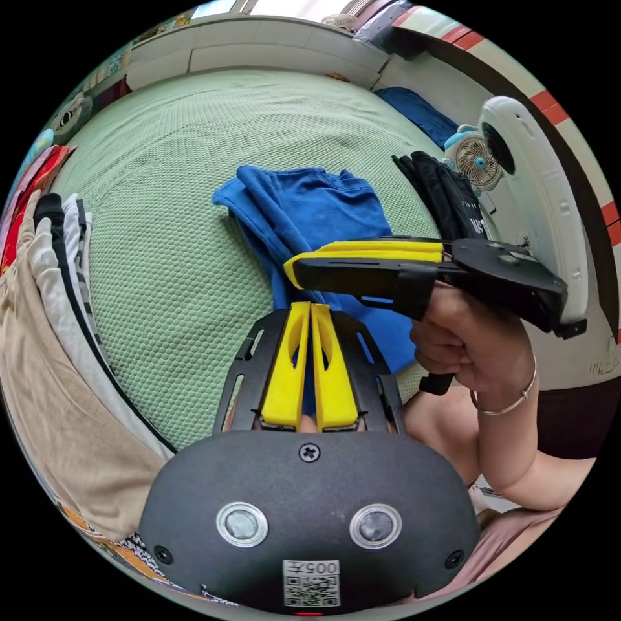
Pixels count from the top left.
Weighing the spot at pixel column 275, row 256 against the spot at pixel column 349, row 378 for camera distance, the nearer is the spot at pixel column 349, row 378.
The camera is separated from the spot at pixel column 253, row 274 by eighteen centimetres.
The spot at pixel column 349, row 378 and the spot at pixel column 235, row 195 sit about twenty centimetres from each other.
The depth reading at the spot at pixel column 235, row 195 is sixteen centimetres.
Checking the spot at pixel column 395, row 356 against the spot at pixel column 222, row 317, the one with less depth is the spot at pixel column 222, row 317.
